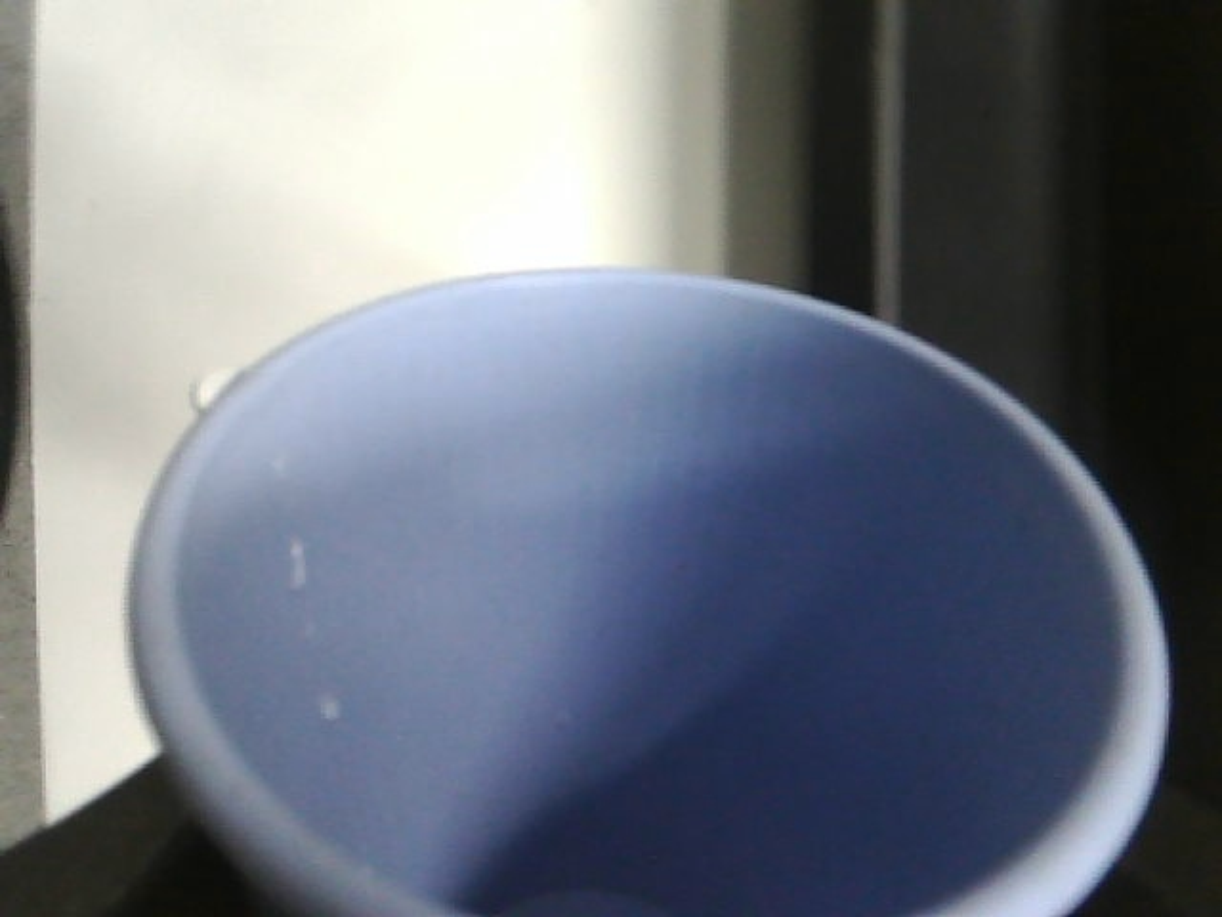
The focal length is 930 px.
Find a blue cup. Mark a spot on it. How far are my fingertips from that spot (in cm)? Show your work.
Where the fingertips would meet: at (624, 692), depth ≈ 11.7 cm
Blue cup: at (566, 593), depth ≈ 13.5 cm
Forward = object depth - fingertip depth = 13.5 - 11.7 = 1.8 cm
Right of the fingertips ≈ -0.8 cm
Down from the fingertips ≈ -0.9 cm
Distance = sqrt(forward^2 + right^2 + down^2) = sqrt(1.8^2 + (-0.8)^2 + (-0.9)^2) = 2.2 cm
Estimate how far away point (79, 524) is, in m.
0.401
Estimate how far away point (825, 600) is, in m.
0.125
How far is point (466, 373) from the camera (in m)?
0.124
